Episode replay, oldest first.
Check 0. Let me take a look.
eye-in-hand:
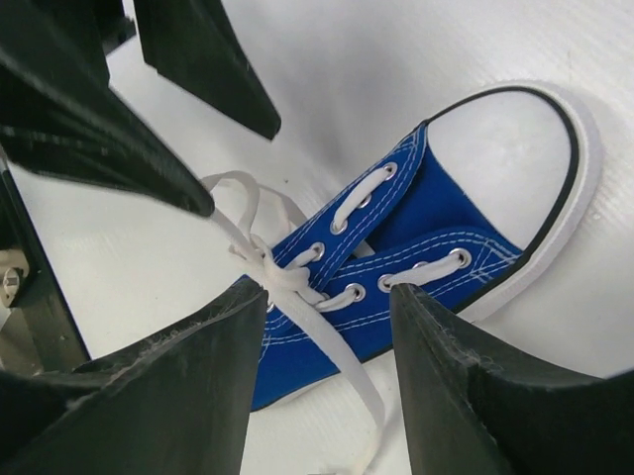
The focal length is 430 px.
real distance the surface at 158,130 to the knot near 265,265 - 0.202 m
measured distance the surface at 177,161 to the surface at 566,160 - 0.148 m
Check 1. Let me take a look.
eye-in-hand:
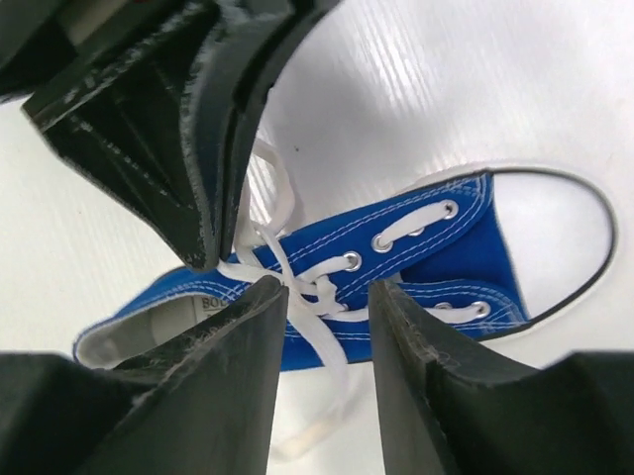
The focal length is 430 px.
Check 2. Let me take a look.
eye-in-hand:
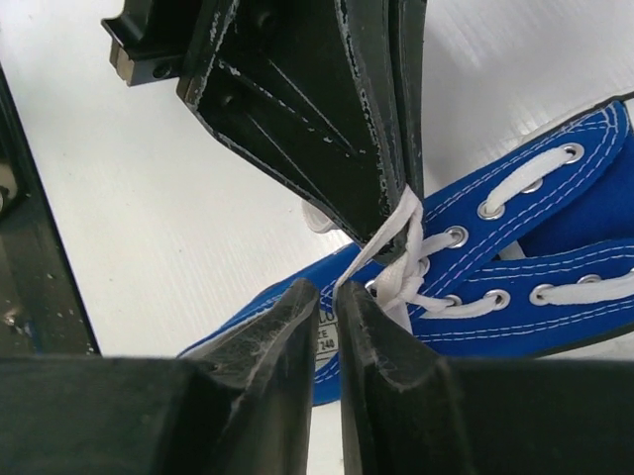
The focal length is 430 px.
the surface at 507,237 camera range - 0.145 m
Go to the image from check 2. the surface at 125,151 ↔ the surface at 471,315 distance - 0.273 m
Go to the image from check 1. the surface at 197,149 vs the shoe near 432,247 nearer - the surface at 197,149
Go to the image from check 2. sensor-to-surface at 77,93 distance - 0.347 m
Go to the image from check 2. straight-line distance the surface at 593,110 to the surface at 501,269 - 0.071 m
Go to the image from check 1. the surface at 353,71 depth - 0.241 m
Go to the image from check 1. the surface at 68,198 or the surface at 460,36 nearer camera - the surface at 460,36
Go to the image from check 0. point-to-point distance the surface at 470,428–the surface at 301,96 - 0.238 m
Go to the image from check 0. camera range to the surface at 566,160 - 0.160 m
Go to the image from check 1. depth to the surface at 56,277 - 0.290 m
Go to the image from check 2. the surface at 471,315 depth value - 0.152 m
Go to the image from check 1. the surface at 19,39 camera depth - 0.116 m
